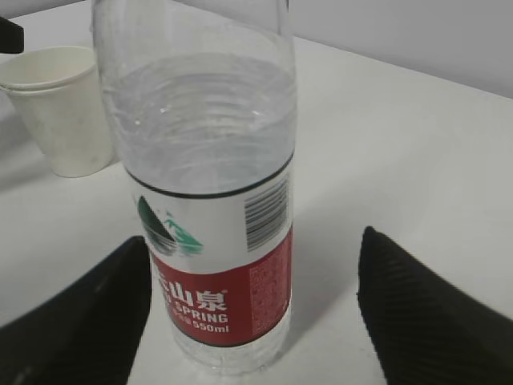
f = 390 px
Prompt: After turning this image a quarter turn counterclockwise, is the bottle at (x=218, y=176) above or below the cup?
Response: above

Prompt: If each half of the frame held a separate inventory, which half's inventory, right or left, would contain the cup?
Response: left

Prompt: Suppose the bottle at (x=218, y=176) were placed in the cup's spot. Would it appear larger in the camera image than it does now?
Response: no

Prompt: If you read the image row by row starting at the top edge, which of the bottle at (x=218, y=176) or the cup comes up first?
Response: the cup

